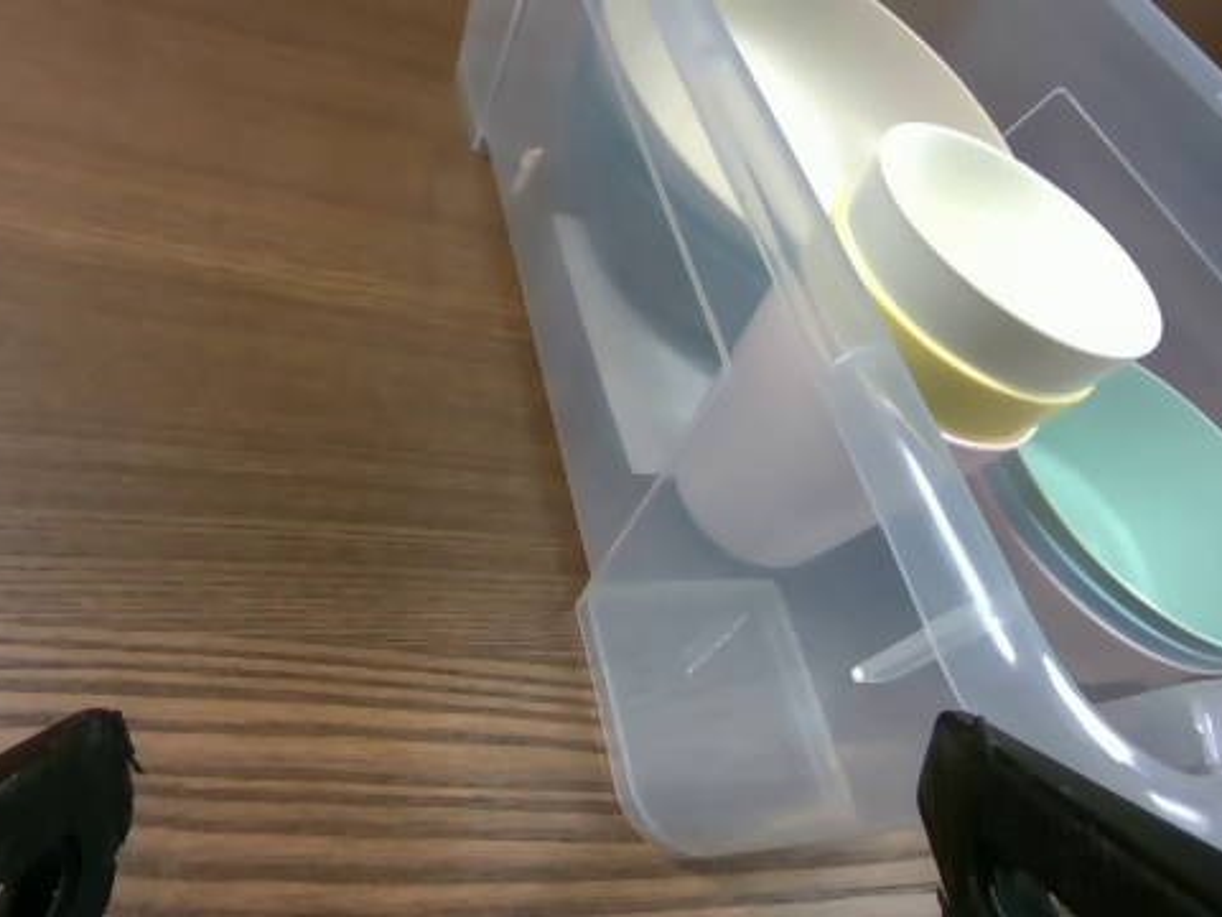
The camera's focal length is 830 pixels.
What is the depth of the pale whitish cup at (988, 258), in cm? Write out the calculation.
Real size ≈ 6.5 cm
Opposite edges: (874, 164), (1118, 364)
Apparent size = √((1118 − 874)² + (364 − 164)²) = 315 px
Depth = focal length × real size / apparent size = 830 × 6.5 / 315 = 17.1 cm
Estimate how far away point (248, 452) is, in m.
0.230
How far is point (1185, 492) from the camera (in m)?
0.289
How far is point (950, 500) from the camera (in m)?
0.120
